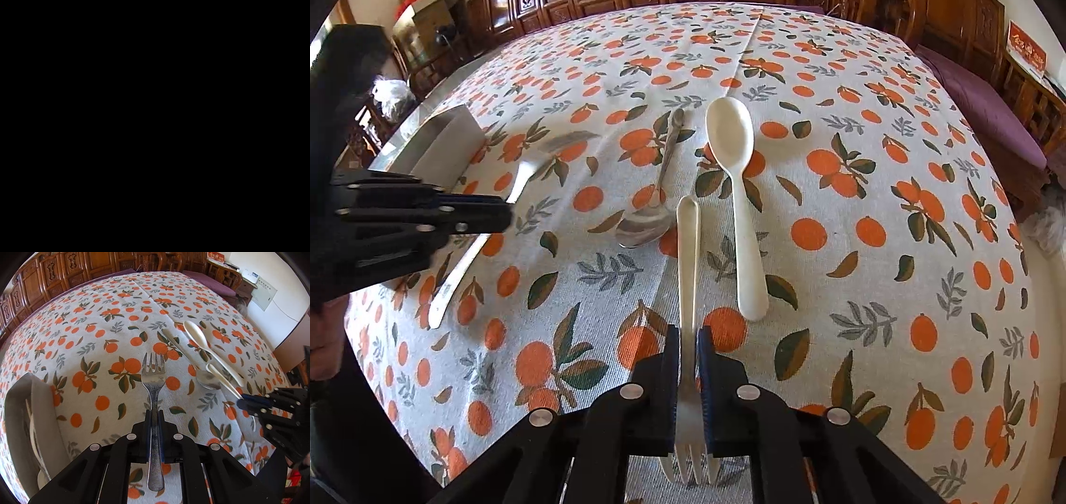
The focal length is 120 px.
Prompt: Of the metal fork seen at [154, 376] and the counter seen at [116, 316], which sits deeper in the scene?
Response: the counter

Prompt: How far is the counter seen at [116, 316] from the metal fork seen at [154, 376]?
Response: 185 mm

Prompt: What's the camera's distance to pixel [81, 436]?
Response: 130 mm

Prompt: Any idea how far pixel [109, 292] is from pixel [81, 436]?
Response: 398 mm

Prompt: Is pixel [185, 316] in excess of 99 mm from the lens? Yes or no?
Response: yes

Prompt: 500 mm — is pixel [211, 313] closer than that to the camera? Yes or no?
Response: yes

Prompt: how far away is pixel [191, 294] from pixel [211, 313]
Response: 117 mm

